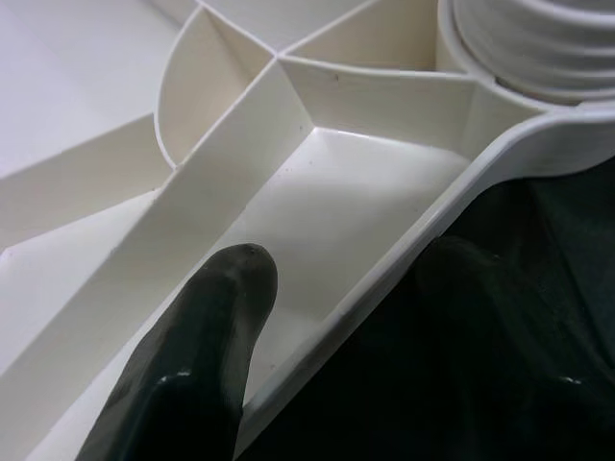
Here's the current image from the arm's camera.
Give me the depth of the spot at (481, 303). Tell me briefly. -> Seen from the camera, the spot at (481, 303) lies at a depth of 67 millimeters.
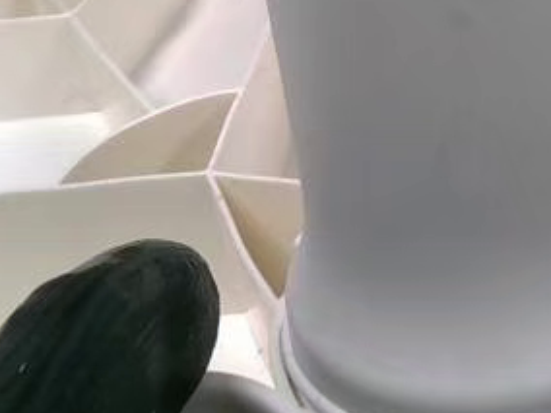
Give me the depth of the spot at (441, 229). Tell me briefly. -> Seen from the camera, the spot at (441, 229) lies at a depth of 69 millimeters.
